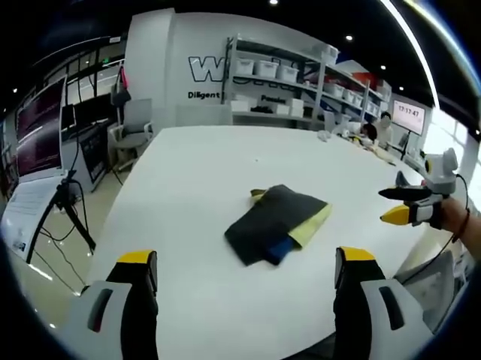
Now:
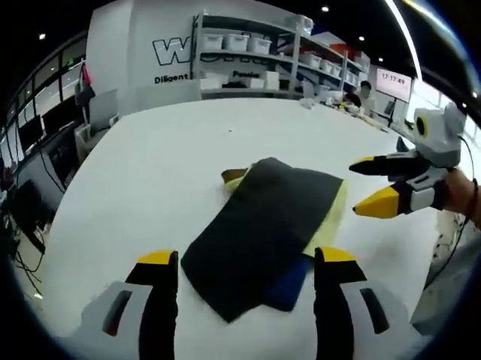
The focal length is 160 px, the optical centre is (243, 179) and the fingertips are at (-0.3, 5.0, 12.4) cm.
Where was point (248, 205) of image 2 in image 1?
[264, 209]
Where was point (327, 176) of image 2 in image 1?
[314, 200]
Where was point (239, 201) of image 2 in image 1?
[259, 206]
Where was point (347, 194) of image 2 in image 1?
[330, 213]
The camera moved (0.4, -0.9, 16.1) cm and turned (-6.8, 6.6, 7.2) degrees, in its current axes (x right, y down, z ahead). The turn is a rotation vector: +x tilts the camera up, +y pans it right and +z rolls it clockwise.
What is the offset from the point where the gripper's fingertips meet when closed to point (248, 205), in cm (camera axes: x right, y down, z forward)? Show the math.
Same point in image 1: (264, 209)
Lens distortion: small
Without the rotation = (264, 209) rotated by (6.8, -6.6, -7.2) degrees = (248, 188)
Shift in y = 188 - 205 = -17 px
Pixels from centre = 188 - 179 = 9 px
Depth = (focal length × move down - pixels from centre × move ahead) / shift = (160 × (-0.9) - 9 × 16.1) / (-17) = (-144 - 144.9) / (-17) = -288.9 / (-17) = 17.0 cm
Right of the camera = (x - centre x) × depth / focal length = (248 - 243) × 17.0 / 160 = 0.5 cm
Down from the camera = (y - centre y) × depth / focal length = (205 - 179) × 17.0 / 160 = 2.8 cm
From the fingertips = (right, down, depth) - fingertips = (0.5, 2.8, 17.0) - (-0.3, 5.0, 12.4) = (0.8, -2.2, 4.6) cm
Between the fingers? no
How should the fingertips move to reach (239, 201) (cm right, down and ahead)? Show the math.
Same point in image 1: (259, 206)
Lens distortion: small
Without the rotation = (259, 206) rotated by (6.8, -6.6, -7.2) degrees = (242, 186)
Shift in y = 186 - 201 = -15 px
Pixels from centre = 186 - 179 = 7 px
Depth = (focal length × move down - pixels from centre × move ahead) / shift = (160 × (-0.9) - 7 × 16.1) / (-15) = (-144 - 112.7) / (-15) = -256.7 / (-15) = 17.1 cm
Right of the camera = (x - centre x) × depth / focal length = (239 - 243) × 17.1 / 160 = -0.4 cm
Down from the camera = (y - centre y) × depth / focal length = (201 - 179) × 17.1 / 160 = 2.4 cm
From the fingertips = (right, down, depth) - fingertips = (-0.4, 2.4, 17.1) - (-0.3, 5.0, 12.4) = (-0.1, -2.6, 4.7) cm
Between the fingers? no
